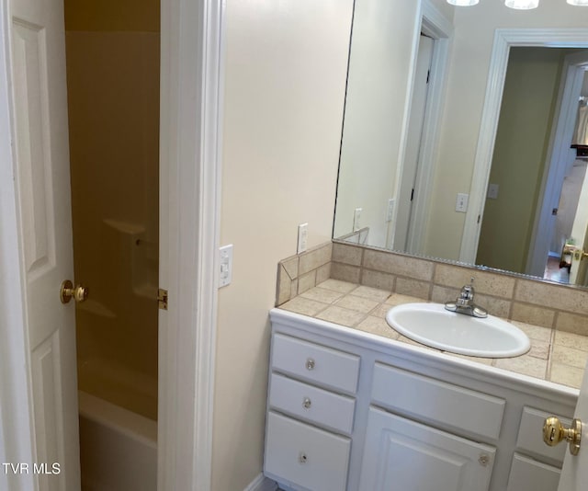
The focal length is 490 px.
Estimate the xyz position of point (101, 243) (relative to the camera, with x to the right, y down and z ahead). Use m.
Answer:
(-0.93, -0.01, 2.37)

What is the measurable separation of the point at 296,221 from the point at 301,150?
0.84 ft

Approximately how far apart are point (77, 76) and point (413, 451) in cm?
210

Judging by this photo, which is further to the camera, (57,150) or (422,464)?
(422,464)

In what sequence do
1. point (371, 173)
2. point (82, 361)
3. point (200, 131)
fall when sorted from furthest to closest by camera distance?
point (82, 361) → point (371, 173) → point (200, 131)

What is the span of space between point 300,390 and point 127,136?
1359 millimetres

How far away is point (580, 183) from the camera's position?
1.74 meters

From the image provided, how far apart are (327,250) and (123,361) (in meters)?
1.23

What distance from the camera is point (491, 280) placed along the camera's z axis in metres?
1.84

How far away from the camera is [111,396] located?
2373mm

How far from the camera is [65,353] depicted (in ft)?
4.51

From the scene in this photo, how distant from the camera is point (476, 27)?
1865mm

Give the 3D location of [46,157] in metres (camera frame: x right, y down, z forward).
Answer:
(-0.60, -0.21, 1.18)

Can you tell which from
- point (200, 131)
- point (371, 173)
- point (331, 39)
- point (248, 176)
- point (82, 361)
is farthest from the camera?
point (82, 361)

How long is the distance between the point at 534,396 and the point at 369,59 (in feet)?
4.67

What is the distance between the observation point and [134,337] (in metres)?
2.45

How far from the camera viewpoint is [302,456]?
1.76 meters

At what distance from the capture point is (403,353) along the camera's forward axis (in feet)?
4.99

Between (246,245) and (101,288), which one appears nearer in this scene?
(246,245)

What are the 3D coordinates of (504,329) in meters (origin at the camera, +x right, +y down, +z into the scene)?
(0.73, 0.29, 1.70)

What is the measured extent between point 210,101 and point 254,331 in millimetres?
784

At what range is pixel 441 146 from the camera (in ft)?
6.61

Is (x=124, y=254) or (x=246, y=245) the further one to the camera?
(x=124, y=254)
